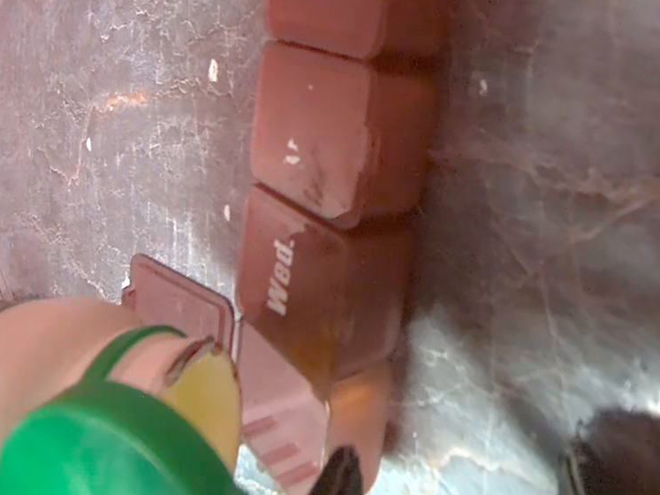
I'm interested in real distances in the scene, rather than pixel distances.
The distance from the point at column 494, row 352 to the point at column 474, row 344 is 0.5 cm.
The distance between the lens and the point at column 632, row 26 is 8.0 cm.
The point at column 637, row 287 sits 8.5 cm from the camera.
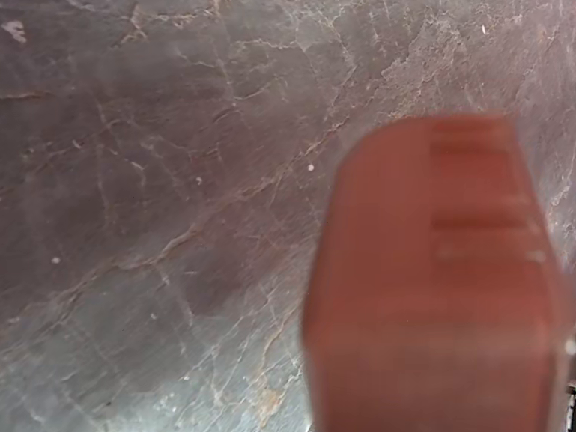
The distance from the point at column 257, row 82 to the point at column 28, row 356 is 10.7 cm.
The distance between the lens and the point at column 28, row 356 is 16.3 cm.
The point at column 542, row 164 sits 41.9 cm from the camera.
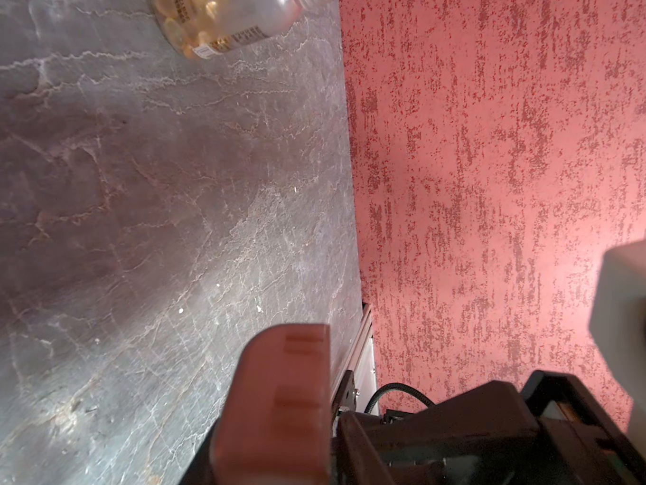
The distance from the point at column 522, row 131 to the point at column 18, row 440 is 69.1 cm.
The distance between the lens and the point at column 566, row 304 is 62.3 cm.
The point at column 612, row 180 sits 56.3 cm from the camera.
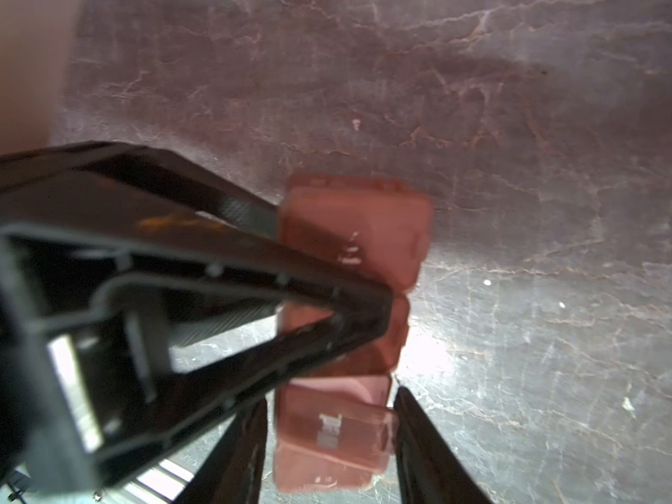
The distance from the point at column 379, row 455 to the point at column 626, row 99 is 18.1 cm.
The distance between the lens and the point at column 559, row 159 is 14.6 cm.
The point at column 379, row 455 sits 9.0 cm from the camera.
